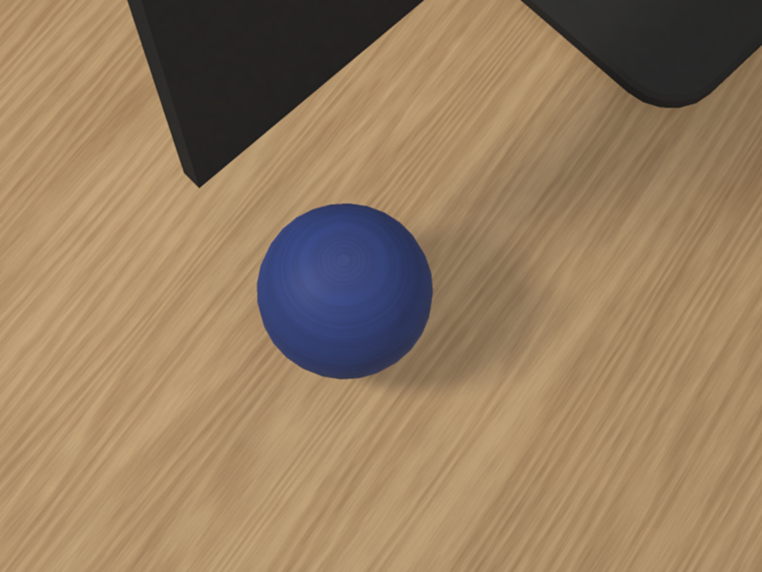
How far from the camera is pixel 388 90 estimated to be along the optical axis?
51.8cm

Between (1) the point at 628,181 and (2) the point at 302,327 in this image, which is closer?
(2) the point at 302,327

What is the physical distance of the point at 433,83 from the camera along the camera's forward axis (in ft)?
1.706

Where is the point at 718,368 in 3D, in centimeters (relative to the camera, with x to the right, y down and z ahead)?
(13.6, 3.3, 47.8)

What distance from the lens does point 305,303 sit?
1.381ft

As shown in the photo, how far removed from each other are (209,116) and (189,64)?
1.34 inches

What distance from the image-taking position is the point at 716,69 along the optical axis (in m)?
0.513

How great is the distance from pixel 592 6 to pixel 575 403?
17.7cm

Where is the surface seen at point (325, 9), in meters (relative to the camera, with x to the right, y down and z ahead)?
(-0.018, -0.087, 0.375)

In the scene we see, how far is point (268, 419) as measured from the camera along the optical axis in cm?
46.8

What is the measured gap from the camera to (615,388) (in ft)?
1.556

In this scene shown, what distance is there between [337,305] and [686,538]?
16.4 cm

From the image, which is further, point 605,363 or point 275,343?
point 605,363

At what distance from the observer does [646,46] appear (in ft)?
1.694

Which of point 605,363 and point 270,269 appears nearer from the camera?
point 270,269

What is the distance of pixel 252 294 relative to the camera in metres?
0.486

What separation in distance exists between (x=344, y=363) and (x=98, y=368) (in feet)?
0.357
